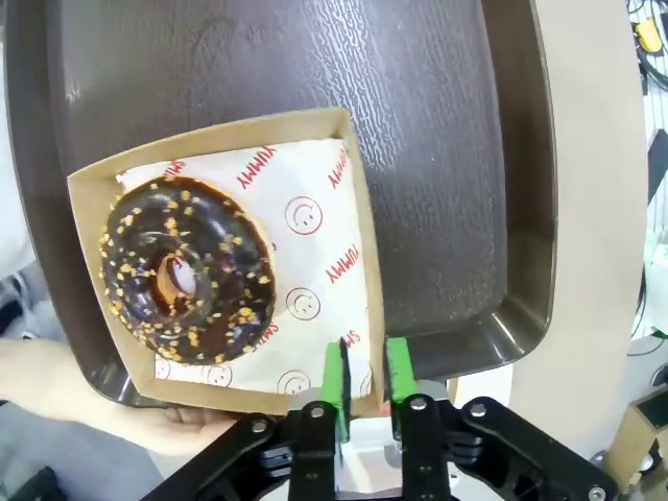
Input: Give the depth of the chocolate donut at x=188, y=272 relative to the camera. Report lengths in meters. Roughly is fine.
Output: 0.16 m
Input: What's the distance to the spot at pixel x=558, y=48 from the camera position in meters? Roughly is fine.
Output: 0.34 m
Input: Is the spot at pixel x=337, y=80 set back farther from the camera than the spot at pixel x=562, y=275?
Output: No
